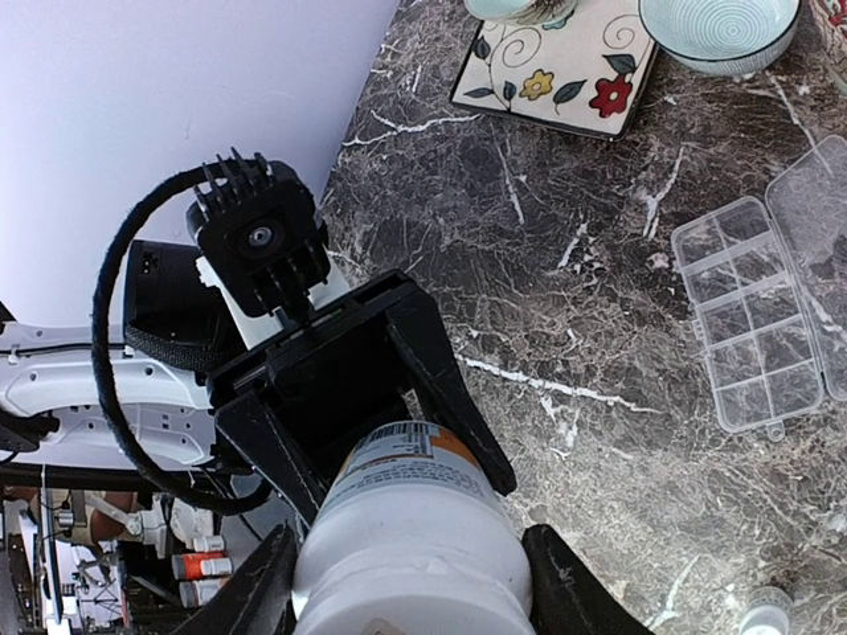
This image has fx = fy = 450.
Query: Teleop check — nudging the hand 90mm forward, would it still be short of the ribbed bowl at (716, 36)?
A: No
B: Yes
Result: B
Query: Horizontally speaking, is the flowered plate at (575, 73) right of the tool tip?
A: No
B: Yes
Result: B
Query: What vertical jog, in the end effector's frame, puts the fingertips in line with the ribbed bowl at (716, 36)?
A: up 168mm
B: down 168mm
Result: A
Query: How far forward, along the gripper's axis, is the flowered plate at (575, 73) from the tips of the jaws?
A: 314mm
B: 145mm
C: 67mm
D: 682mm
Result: A
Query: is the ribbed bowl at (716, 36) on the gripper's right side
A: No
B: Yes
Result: B
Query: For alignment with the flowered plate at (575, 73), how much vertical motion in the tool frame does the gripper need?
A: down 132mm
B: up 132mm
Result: B
